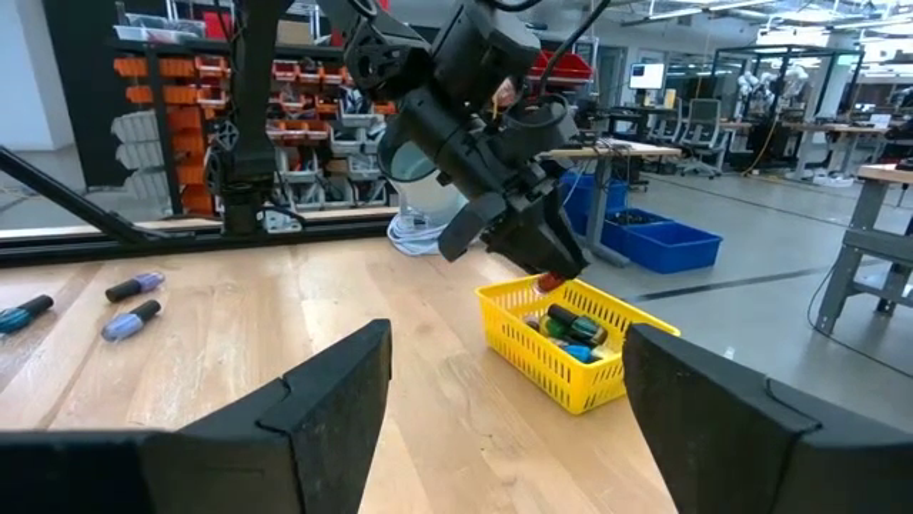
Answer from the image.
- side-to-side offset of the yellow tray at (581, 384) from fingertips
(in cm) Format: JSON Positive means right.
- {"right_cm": 8.0}
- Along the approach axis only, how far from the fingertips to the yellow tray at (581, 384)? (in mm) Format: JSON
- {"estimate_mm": 192}
